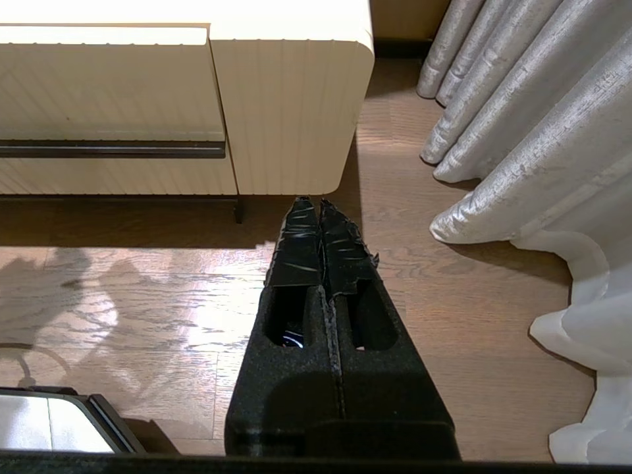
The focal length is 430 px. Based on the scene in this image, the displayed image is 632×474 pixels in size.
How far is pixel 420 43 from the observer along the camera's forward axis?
76.8 cm

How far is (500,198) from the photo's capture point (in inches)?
20.58

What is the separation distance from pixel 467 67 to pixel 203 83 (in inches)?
17.21

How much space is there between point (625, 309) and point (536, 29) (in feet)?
1.019

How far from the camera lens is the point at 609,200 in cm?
51.7

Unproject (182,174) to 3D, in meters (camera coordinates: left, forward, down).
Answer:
(0.168, 0.521, -0.079)

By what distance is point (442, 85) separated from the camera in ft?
2.389

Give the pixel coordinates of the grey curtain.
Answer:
(544, 118)

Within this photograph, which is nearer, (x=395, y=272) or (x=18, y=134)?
(x=18, y=134)

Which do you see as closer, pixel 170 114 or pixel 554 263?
pixel 170 114

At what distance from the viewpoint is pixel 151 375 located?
22.94 inches

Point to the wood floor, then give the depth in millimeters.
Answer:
(479, 343), 613 millimeters

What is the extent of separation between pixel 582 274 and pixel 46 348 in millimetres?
769

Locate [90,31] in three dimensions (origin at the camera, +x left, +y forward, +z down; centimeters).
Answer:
(18.5, 33.0, -16.9)

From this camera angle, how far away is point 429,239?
67.3 centimetres

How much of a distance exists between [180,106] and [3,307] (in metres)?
0.472

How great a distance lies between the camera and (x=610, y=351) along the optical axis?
0.525 meters

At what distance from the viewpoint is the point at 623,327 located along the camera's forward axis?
1.576ft
